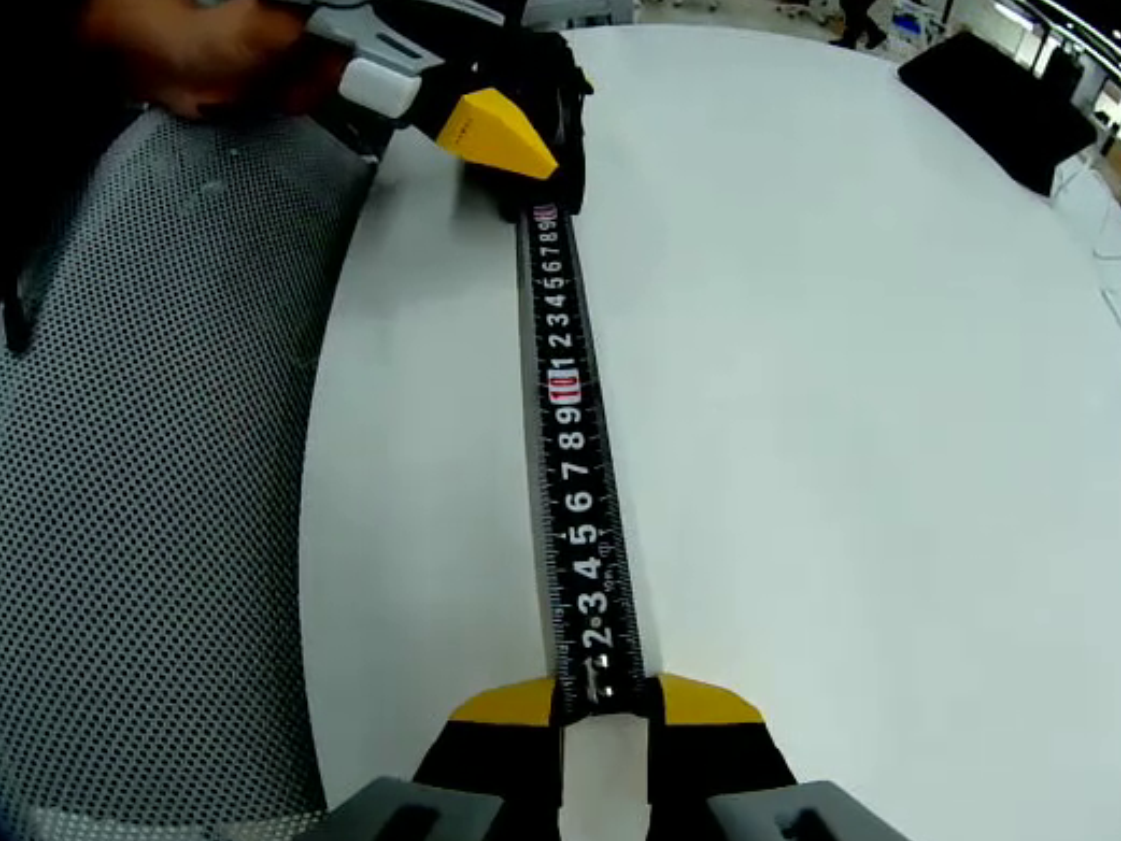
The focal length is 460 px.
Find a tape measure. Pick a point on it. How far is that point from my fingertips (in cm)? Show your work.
Where the fingertips would meet: pixel (621, 657), depth ≈ 12.5 cm
Tape measure: pixel (582, 540), depth ≈ 12.2 cm
Forward = object depth - fingertip depth = 12.2 - 12.5 = -0.3 cm
Right of the fingertips ≈ -1.1 cm
Down from the fingertips ≈ -3.7 cm
Distance = √(forward² + right² + down²) = √((-0.3)² + (-1.1)² + (-3.7)²) = 3.9 cm
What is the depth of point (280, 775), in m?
0.111
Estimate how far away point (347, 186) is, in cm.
23.4
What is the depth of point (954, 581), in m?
0.130
